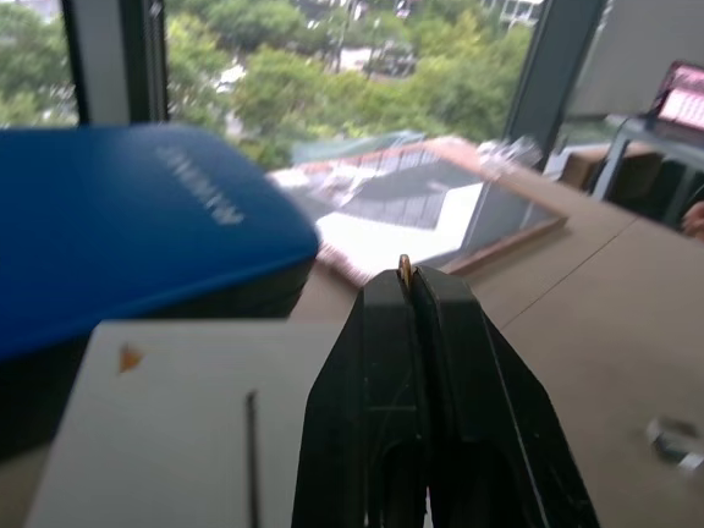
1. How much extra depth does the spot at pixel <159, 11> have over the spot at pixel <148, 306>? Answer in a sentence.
It's 35.1 cm deeper.
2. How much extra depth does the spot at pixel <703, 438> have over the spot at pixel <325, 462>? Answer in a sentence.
It's 31.8 cm deeper.
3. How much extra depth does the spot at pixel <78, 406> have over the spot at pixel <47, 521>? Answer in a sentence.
It's 2.8 cm deeper.
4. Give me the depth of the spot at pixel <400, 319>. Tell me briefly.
Somewhere near 7.4 cm.
